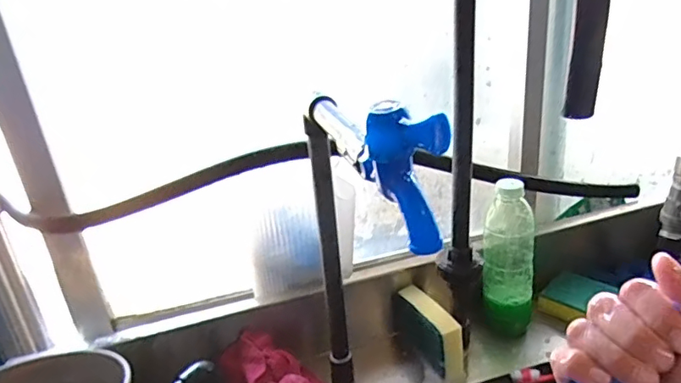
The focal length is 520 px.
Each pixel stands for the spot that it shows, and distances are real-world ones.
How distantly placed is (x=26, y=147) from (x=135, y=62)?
305 millimetres

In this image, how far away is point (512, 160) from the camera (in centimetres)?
81.5

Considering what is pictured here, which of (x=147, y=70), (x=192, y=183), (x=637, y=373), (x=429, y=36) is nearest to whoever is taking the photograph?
(x=637, y=373)

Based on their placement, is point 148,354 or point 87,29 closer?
point 148,354

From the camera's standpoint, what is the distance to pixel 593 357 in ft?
0.95

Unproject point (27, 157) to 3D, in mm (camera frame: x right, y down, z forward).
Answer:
(-366, -40, 612)

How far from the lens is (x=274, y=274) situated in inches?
25.62

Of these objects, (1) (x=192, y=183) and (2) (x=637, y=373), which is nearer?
(2) (x=637, y=373)

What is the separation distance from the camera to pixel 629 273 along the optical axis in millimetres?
768

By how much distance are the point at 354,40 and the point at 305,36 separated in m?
0.08

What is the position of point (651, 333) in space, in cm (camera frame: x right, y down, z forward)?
(16.6, 7.6, 27.9)

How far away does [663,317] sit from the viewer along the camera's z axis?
28.0 cm

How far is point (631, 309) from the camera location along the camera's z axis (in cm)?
29.1

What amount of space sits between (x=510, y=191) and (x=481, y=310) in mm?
176

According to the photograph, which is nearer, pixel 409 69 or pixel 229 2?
pixel 409 69

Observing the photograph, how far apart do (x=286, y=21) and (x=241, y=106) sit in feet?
0.52

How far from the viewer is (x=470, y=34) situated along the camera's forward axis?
473 mm

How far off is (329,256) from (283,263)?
11.5 centimetres

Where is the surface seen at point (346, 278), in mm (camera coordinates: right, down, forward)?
(7, 107, 645)

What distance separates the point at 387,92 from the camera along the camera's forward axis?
30.11 inches

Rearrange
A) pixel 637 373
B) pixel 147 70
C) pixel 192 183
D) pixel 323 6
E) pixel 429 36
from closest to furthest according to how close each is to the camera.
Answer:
pixel 637 373, pixel 192 183, pixel 429 36, pixel 323 6, pixel 147 70

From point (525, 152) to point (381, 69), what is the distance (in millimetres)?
260

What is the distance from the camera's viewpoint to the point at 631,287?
296 mm
